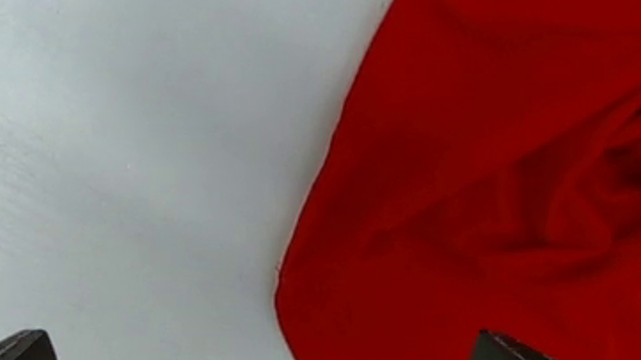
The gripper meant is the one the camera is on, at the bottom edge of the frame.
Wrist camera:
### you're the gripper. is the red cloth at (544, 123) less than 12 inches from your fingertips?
Yes.

